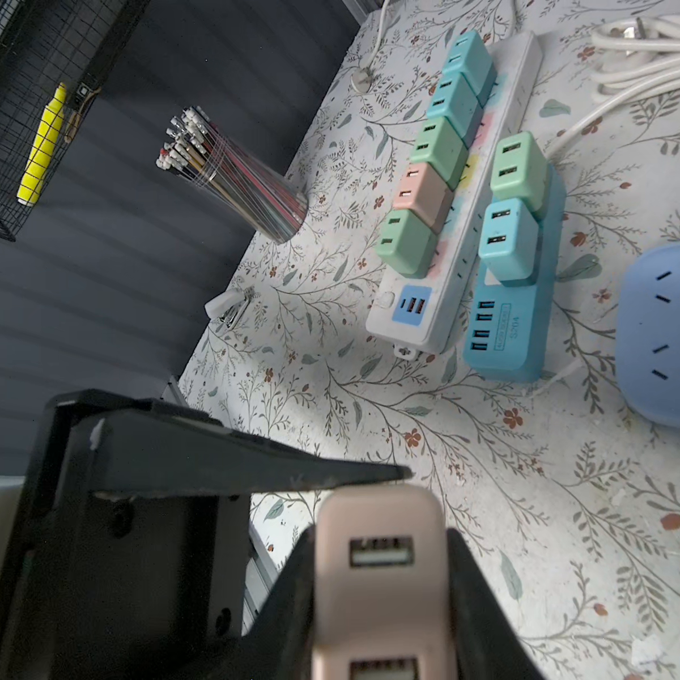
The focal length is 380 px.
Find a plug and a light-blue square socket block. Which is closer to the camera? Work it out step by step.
Plug: pixel (511, 230), depth: about 24.3 cm
Light-blue square socket block: pixel (469, 60), depth: about 33.7 cm
Comparison: 24.3 < 33.7
Answer: plug
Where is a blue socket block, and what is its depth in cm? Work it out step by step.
Pixel: (454, 102)
Edge pixels: (434, 90), (479, 122)
Size in the image = sqrt((479 - 434)^2 + (122 - 90)^2) = 55 px
True size: about 4.9 cm
Distance = focal length * true size / size in the image = 380 * 4.9 / 55 = 33.9 cm
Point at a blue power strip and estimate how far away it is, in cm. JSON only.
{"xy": [511, 310], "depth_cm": 27.4}
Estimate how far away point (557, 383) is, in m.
0.267
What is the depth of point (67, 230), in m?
0.550
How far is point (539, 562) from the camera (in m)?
0.238
